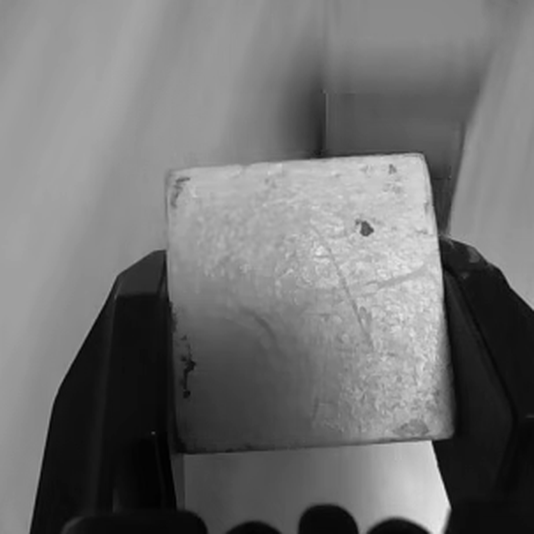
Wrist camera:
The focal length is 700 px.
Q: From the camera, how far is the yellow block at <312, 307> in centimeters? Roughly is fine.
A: 10cm
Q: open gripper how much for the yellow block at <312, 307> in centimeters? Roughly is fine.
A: 4cm
